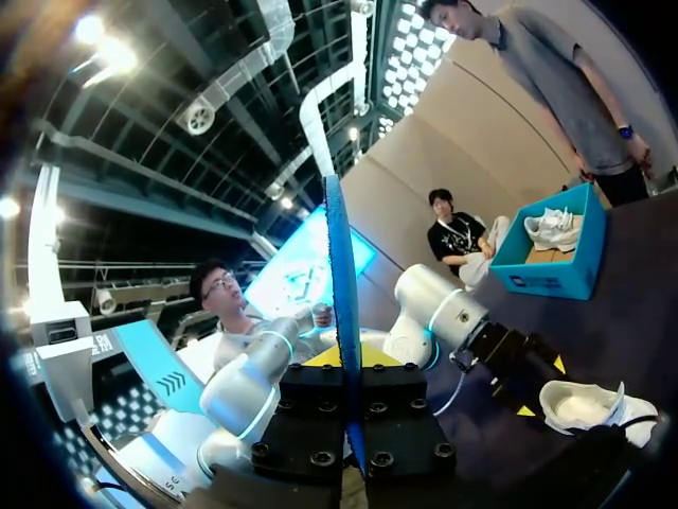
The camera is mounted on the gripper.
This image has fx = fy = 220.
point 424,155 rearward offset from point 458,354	1.6 m
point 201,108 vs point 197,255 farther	point 197,255
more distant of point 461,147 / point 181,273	point 181,273
